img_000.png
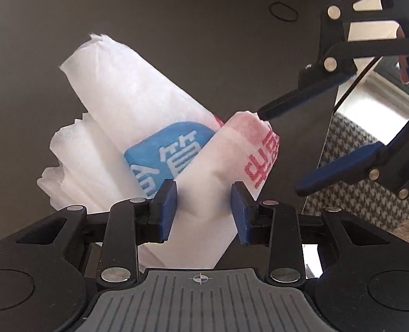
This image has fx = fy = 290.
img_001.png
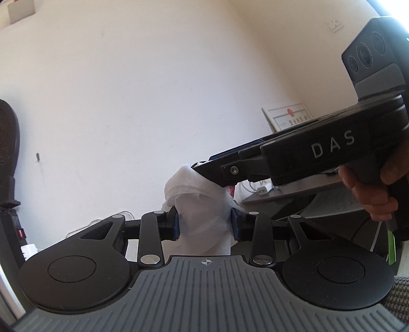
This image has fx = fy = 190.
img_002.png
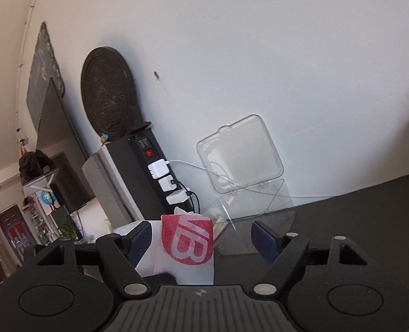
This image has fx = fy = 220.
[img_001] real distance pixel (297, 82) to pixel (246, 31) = 54.8 cm
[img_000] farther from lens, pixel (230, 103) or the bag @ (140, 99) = pixel (230, 103)
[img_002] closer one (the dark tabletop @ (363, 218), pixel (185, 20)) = the dark tabletop @ (363, 218)
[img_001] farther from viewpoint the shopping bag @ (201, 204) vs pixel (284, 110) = pixel (284, 110)
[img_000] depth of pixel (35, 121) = 20.5 cm
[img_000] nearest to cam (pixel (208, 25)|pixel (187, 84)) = pixel (187, 84)
